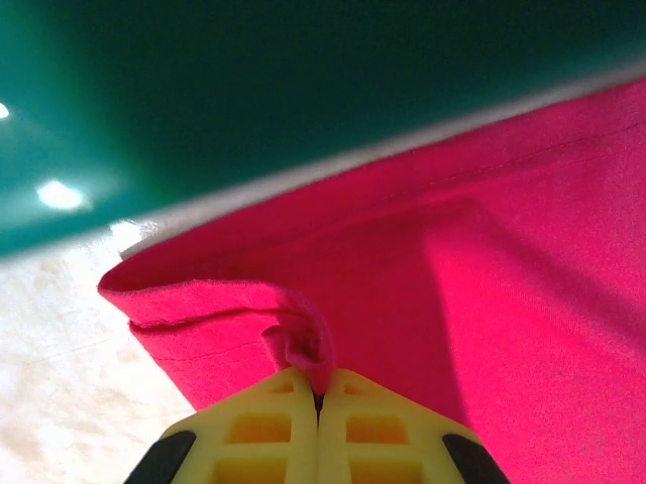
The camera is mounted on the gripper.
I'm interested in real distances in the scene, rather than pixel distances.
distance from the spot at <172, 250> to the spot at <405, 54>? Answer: The distance from the spot at <172, 250> to the spot at <405, 54> is 9.2 cm.
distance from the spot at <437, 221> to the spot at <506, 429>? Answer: The distance from the spot at <437, 221> to the spot at <506, 429> is 11.2 cm.
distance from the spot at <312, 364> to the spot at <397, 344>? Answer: The distance from the spot at <312, 364> to the spot at <397, 344> is 7.3 cm.
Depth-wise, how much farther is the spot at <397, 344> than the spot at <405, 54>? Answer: Relative to the spot at <405, 54>, the spot at <397, 344> is further back by 4.4 cm.
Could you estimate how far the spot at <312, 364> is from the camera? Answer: Seen from the camera, the spot at <312, 364> lies at a depth of 8.7 cm.
